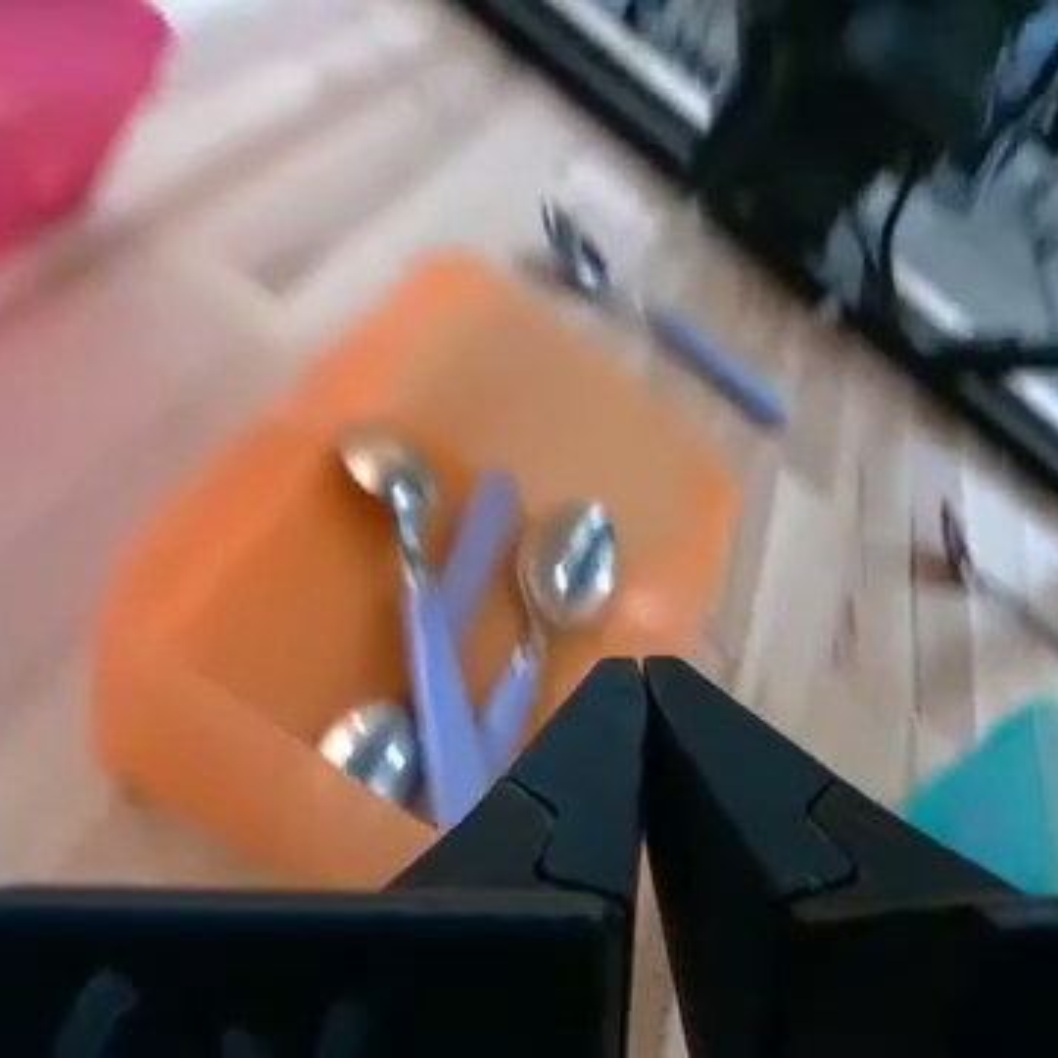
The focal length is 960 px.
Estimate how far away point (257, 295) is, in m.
0.343
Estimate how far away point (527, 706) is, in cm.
29.0
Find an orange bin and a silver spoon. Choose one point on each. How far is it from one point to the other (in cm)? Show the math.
Orange bin: pixel (251, 645), depth ~ 26.3 cm
Silver spoon: pixel (721, 368), depth ~ 49.3 cm
Gap across the image ~ 20.5 cm
Depth gap = 49.3 - 26.3 = 23.0 cm
Total distance = sqrt(gap across the image**2 + depth gap**2) = sqrt(20.5**2 + 23.0**2) = 30.8 cm
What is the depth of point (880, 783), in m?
0.381
